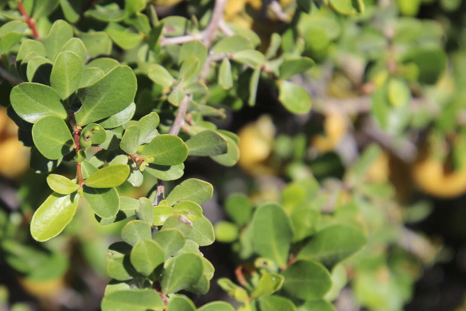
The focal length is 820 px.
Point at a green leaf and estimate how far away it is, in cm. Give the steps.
Position in the image: (333, 245)
Endpoints: (298, 255), (364, 235)
Apparent size = sqrt((364 - 298)^2 + (255 - 235)^2) = 69 px
Physical size: about 2.8 cm
Distance = focal length * physical size / apparent size = 820 * 2.8 / 69 = 33.3 cm
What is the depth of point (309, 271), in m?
0.33
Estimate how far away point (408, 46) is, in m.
0.42
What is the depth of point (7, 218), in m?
0.40
